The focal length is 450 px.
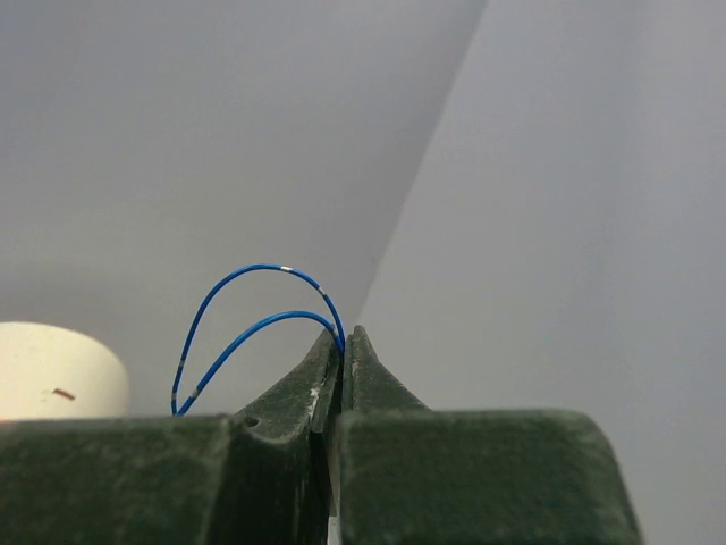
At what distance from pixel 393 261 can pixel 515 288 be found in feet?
0.66

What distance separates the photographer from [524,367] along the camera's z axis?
727mm

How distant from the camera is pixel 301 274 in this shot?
729 millimetres

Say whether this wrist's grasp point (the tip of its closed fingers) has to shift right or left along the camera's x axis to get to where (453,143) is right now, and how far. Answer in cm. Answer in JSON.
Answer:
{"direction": "right", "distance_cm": 12.6}

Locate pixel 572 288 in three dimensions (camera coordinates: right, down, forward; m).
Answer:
(0.325, 0.021, 0.699)

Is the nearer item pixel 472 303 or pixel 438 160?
pixel 438 160

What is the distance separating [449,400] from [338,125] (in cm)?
43.7

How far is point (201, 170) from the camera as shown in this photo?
60.6 centimetres

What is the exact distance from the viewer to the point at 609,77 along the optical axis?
2.070 feet

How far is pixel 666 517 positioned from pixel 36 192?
1.16 m

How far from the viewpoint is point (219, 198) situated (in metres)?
0.64

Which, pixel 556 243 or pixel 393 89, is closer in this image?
pixel 393 89

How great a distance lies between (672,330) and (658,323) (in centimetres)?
3.2

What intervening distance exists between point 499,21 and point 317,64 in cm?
25.8

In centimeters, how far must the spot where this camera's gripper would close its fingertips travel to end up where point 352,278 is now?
64.7

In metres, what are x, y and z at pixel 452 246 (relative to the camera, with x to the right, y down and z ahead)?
(0.126, -0.042, 0.657)

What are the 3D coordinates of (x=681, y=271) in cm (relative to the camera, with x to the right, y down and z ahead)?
(50.6, -0.6, 70.8)

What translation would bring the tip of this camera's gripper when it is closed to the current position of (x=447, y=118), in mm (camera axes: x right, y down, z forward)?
(117, -235, 461)

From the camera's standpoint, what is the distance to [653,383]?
0.76 metres

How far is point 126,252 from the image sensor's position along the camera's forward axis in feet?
2.07

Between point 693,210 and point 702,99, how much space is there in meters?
0.16

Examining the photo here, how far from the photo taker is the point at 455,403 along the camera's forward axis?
67.0 centimetres

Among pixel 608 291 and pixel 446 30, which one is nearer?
pixel 446 30

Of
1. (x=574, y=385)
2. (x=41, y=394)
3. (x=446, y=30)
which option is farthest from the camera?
(x=574, y=385)

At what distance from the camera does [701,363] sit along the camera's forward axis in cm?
76.5

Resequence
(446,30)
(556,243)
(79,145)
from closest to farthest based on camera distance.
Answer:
(79,145), (446,30), (556,243)

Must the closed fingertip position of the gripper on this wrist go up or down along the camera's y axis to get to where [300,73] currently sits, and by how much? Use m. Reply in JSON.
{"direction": "up", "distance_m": 0.286}
